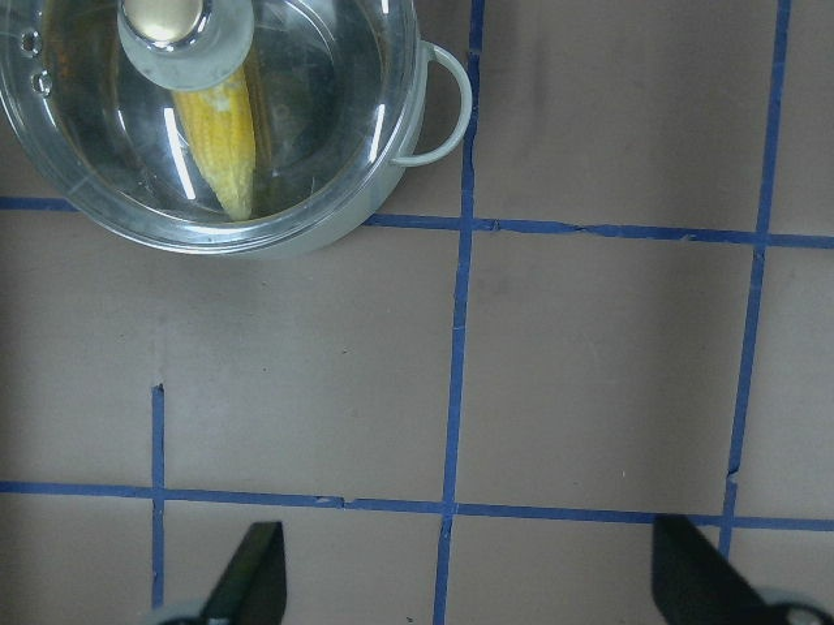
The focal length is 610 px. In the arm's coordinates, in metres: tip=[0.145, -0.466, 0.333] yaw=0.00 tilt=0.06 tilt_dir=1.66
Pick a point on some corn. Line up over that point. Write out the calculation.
Corn: pixel (223, 137)
Going straight down, the gripper lands at: (438, 361)
Offset right in the image ≈ -0.139 m
Offset up in the image ≈ 0.162 m
Image right, in the arm's axes = (cos(yaw), sin(yaw)) = (cos(0.00), sin(0.00)) = (1.000, 0.000)
Image up, in the arm's axes = (-sin(yaw), cos(yaw)) = (0.000, 1.000)
Move = offset right × image right + offset up × image up = -0.139 × (1.000, 0.000) + 0.162 × (0.000, 1.000) = (-0.139, 0.162) m
New position = tip + move = (0.145, -0.466) + (-0.139, 0.162) = (0.006, -0.304) m
Length of the move = √((-0.139)² + 0.162²) = 0.213 m
Lined up already (within 0.02 m)? 0.213 ≥ 0.02, so no
